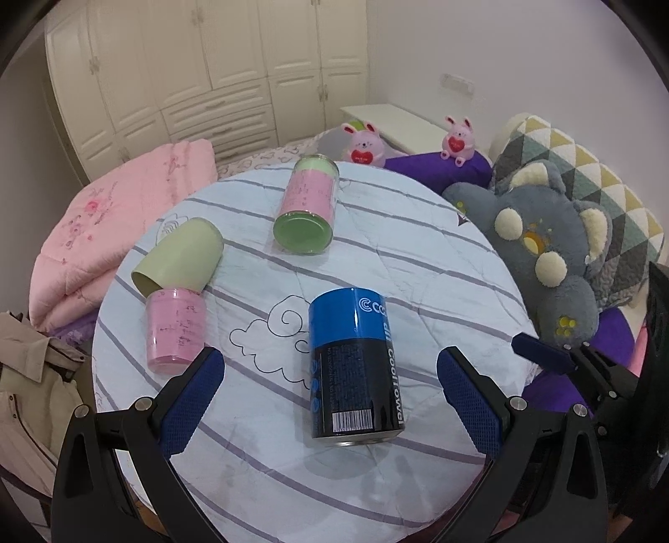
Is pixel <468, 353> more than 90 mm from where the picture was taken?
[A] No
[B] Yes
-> B
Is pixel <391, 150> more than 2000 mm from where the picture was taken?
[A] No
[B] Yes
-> A
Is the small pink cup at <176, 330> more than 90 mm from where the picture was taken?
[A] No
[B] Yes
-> B
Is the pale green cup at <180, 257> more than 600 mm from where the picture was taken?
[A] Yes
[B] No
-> B
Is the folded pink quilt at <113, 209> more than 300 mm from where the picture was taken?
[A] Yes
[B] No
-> A
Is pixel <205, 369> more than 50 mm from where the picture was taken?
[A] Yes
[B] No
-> A
